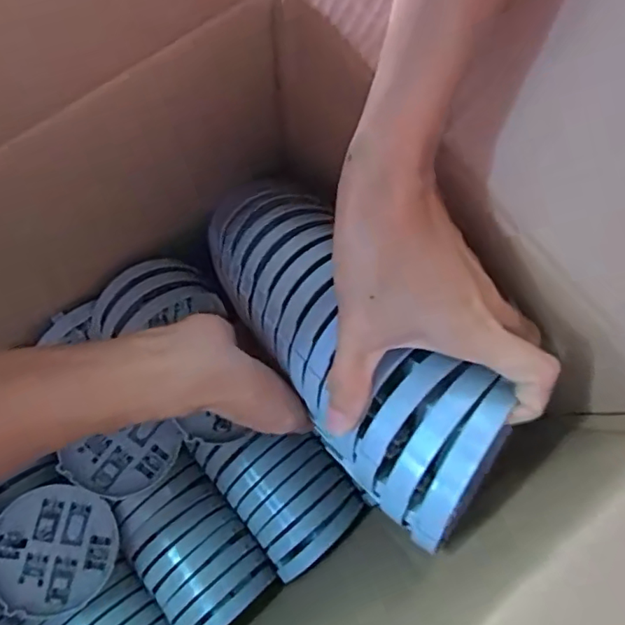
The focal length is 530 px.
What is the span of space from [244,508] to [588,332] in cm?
36.4

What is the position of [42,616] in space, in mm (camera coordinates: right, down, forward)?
(-229, 258, 446)

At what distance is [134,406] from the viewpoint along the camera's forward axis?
0.278 meters

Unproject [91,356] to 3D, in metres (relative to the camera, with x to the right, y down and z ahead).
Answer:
(-0.115, 0.023, 0.275)

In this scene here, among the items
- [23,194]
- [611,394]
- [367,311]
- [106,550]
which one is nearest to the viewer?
[367,311]

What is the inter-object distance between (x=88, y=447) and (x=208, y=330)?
0.234 meters

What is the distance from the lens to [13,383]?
249 mm

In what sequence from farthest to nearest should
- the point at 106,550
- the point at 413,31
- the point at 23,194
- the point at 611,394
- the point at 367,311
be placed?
1. the point at 106,550
2. the point at 23,194
3. the point at 611,394
4. the point at 367,311
5. the point at 413,31

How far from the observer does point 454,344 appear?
250mm

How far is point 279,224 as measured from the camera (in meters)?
0.351

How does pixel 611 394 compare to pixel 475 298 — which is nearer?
pixel 475 298

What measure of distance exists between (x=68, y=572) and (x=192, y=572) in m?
0.107

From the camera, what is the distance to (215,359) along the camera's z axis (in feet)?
1.011

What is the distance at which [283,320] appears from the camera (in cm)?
32.0

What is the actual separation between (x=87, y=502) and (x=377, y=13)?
452 millimetres

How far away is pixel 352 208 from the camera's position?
0.767 feet

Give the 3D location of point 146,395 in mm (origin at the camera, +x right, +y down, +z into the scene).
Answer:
(-89, 45, 282)

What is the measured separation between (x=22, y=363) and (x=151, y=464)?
25.8cm

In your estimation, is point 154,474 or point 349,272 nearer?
point 349,272

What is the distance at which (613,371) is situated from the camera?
0.263 m

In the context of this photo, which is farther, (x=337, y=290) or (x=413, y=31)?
(x=337, y=290)

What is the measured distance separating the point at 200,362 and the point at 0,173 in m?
0.156

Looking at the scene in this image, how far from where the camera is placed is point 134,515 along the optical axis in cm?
48.5
